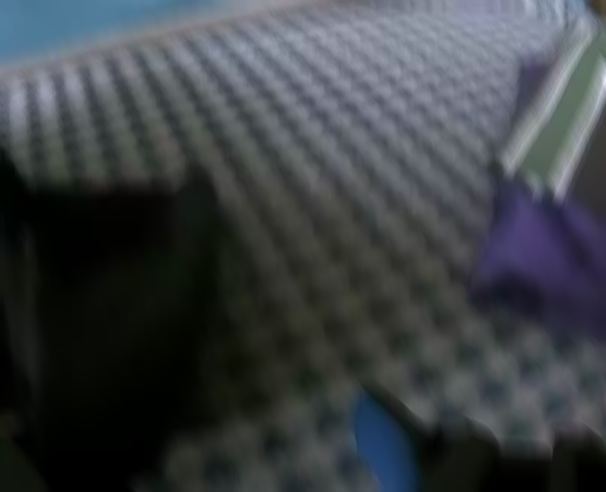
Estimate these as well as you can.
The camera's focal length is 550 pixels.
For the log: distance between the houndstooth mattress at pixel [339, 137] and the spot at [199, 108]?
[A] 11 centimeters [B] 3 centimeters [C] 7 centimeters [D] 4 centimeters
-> [A] 11 centimeters
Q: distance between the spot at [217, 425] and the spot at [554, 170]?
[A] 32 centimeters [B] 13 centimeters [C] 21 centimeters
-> [C] 21 centimeters
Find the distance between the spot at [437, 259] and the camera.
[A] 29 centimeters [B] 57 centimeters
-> [A] 29 centimeters
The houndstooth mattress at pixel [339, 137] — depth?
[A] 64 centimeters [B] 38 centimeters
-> [B] 38 centimeters
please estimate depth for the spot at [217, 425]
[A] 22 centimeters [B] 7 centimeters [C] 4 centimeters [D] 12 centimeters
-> [A] 22 centimeters
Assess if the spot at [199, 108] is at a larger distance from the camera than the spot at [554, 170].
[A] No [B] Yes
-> [B] Yes
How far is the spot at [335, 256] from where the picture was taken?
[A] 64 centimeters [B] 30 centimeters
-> [B] 30 centimeters
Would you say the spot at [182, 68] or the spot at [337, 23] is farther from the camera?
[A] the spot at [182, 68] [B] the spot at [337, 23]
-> [B] the spot at [337, 23]
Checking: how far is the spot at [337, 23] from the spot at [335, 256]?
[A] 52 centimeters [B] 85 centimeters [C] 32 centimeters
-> [C] 32 centimeters
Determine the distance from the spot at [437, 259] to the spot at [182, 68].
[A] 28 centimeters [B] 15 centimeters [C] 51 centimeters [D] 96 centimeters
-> [A] 28 centimeters
